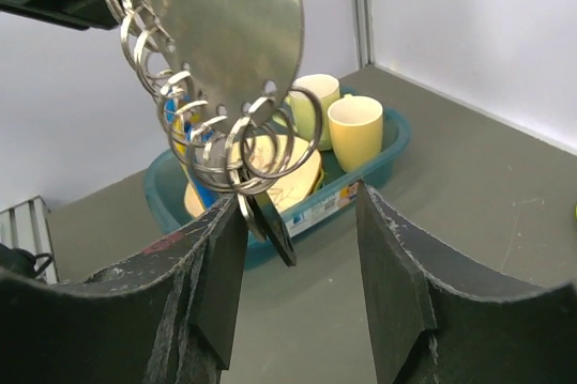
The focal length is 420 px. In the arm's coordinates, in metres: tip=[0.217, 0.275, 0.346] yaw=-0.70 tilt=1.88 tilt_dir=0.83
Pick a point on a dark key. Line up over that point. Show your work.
Dark key: pixel (273, 229)
Going straight down, the gripper lands: below the image
Error right in the image: about -0.009 m
Error up in the image: about -0.016 m, after correcting for the viewing angle (in raw pixels, the point is above the landing spot)
Image right, in the arm's axes = (cos(yaw), sin(yaw)) = (cos(-0.70), sin(-0.70)) = (0.765, -0.644)
Image up, in the arm's axes = (-sin(yaw), cos(yaw)) = (0.644, 0.765)
Move = error right * image right + error up * image up = -0.009 * (0.765, -0.644) + (-0.016) * (0.644, 0.765) = (-0.017, -0.006) m
Goal = tip + move = (0.217, 0.275) + (-0.017, -0.006) = (0.200, 0.269) m
Distance to move = sqrt((-0.017)^2 + (-0.006)^2) = 0.018 m
Lined up already (within 0.02 m)? 0.018 < 0.02, so yes
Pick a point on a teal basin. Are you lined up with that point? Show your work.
Teal basin: pixel (386, 152)
Going straight down, the gripper lands: below the image
Error right in the image: about 0.082 m
Error up in the image: about 0.350 m
Image right, in the arm's axes = (cos(yaw), sin(yaw)) = (cos(-0.70), sin(-0.70)) = (0.765, -0.644)
Image up, in the arm's axes = (-sin(yaw), cos(yaw)) = (0.644, 0.765)
Move = error right * image right + error up * image up = 0.082 * (0.765, -0.644) + 0.350 * (0.644, 0.765) = (0.288, 0.215) m
Goal = tip + move = (0.217, 0.275) + (0.288, 0.215) = (0.505, 0.490) m
Distance to move = sqrt(0.288^2 + 0.215^2) = 0.359 m
Lined up (within 0.02 m)? 0.359 >= 0.02, so no
